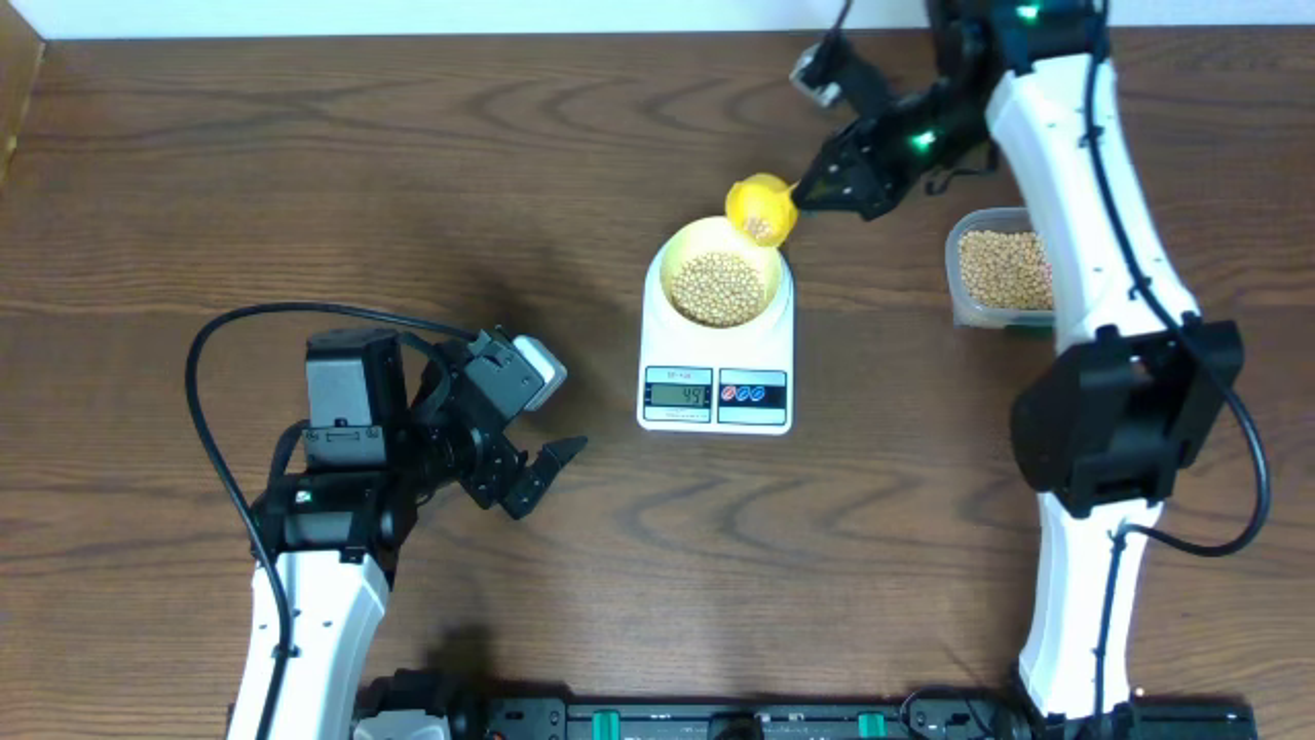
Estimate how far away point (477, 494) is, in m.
0.705
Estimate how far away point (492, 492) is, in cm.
69.5
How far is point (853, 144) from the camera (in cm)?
69.0
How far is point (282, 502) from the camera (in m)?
0.542
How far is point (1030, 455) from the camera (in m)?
0.584
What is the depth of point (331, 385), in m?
0.575
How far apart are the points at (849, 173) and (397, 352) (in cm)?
37.8
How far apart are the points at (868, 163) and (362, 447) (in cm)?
41.1
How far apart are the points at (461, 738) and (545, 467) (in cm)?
21.1
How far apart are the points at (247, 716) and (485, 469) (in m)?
0.260
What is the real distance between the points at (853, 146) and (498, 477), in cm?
35.7
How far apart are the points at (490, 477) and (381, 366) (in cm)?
13.5
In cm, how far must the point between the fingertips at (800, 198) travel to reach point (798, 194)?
0.8
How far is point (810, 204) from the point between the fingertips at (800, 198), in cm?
1.4
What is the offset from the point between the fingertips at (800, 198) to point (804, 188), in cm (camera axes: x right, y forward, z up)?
0.1, -1.5, 0.6
